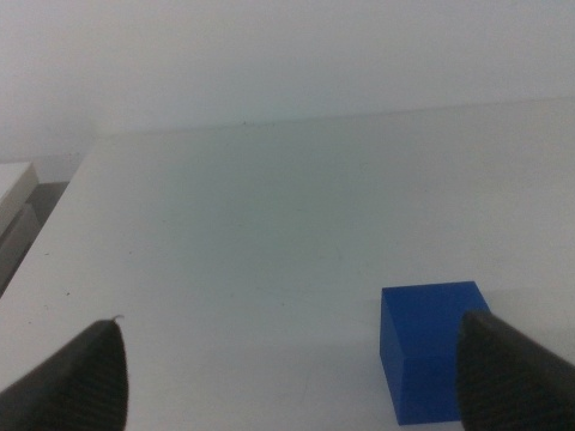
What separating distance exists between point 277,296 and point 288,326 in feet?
0.101

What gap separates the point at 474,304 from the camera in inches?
10.96

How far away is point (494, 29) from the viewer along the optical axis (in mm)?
579

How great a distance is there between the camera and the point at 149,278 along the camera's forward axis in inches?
15.85

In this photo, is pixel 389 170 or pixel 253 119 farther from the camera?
pixel 253 119

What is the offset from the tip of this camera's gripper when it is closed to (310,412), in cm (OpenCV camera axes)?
(1.1, 7.8, 17.7)

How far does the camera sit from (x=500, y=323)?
0.351ft

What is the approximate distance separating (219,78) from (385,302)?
1.269 ft

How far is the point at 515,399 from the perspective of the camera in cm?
9.2

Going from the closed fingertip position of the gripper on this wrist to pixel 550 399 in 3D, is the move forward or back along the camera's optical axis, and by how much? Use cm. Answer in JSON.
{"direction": "back", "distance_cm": 3.8}

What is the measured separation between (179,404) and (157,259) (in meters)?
0.143

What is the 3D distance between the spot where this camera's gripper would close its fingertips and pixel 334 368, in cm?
21.1

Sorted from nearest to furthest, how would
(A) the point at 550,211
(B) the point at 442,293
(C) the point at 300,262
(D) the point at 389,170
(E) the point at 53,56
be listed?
(B) the point at 442,293
(C) the point at 300,262
(A) the point at 550,211
(D) the point at 389,170
(E) the point at 53,56

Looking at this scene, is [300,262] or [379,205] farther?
[379,205]

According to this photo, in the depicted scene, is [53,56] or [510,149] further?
[53,56]

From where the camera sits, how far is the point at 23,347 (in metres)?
0.352

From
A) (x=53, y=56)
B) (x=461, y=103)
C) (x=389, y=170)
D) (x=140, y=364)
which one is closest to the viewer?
(x=140, y=364)

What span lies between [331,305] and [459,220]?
0.141m

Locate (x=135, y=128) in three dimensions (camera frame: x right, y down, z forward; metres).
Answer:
(-0.176, -0.101, 0.627)

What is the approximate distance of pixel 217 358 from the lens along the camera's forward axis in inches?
13.06

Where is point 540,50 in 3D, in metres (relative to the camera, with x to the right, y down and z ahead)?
(0.273, -0.178, 0.593)

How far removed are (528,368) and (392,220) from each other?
35.7 cm

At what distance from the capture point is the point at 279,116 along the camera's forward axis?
0.624 meters

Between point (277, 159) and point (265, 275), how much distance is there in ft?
0.601

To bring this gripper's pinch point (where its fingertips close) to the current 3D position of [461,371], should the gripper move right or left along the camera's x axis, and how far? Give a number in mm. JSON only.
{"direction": "right", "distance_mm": 35}

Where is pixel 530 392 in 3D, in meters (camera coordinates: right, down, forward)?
(0.038, 0.028, 0.087)

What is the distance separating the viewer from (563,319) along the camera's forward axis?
1.107 ft
